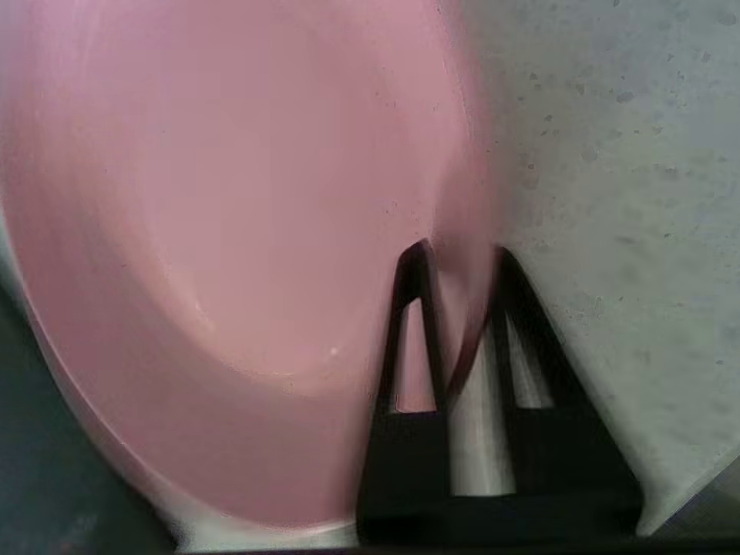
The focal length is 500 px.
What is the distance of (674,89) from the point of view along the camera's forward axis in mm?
118

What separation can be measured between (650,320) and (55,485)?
254 millimetres

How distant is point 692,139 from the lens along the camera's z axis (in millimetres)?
116

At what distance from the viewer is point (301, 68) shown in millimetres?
161

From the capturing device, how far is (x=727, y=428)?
0.112 m

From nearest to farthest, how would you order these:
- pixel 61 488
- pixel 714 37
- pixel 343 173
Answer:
pixel 714 37 < pixel 343 173 < pixel 61 488

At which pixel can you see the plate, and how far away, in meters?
(216,231), 0.196 meters

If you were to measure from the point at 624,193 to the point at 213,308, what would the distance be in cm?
15.2

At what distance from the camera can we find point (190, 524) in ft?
0.689

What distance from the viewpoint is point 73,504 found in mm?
231

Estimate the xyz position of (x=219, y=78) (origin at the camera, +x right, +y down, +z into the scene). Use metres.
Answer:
(-0.052, -0.069, 0.180)

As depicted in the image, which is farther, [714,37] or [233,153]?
[233,153]

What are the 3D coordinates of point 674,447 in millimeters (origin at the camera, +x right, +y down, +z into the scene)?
(76, 43, 118)

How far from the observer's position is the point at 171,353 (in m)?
0.202

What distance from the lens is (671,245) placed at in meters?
0.118

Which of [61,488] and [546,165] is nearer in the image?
[546,165]

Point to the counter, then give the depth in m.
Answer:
(694, 193), 0.116 m

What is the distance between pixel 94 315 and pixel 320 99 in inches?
4.95

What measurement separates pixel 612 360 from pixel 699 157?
0.055 m
